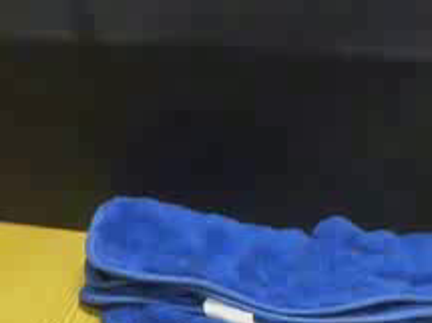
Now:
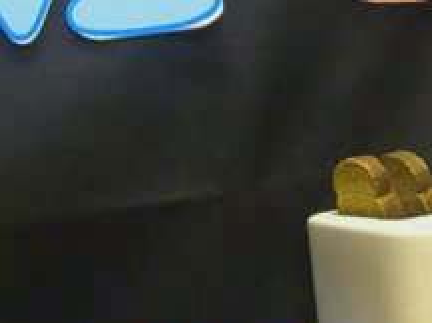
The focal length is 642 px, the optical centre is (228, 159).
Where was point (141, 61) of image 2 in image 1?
out of view
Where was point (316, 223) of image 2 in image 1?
out of view
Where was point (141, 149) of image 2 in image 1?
out of view
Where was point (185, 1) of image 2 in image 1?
out of view
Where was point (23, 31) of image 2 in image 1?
out of view
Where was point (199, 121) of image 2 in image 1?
out of view
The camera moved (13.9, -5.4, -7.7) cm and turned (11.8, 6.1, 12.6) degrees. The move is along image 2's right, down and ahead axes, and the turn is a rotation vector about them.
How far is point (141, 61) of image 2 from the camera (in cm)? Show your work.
Match in image 1: out of view, so can't triangulate
Depth: about 64.7 cm
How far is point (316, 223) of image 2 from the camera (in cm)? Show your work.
Match in image 1: out of view, so can't triangulate
Depth: about 59.3 cm
